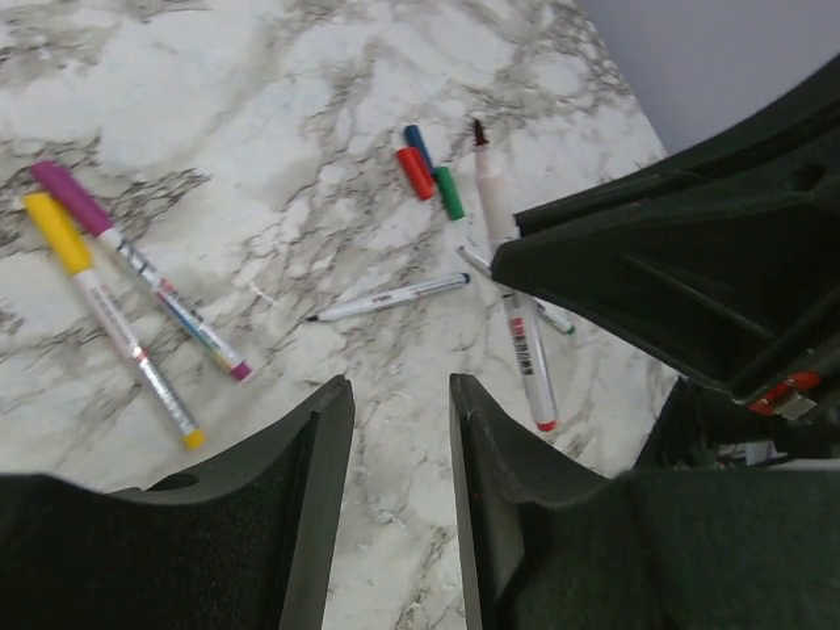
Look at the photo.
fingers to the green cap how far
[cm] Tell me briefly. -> That's about 28.0 cm.
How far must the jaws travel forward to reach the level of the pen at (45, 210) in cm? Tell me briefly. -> Close to 11.3 cm.
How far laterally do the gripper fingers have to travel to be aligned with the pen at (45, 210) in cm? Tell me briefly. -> Approximately 17.0 cm left.
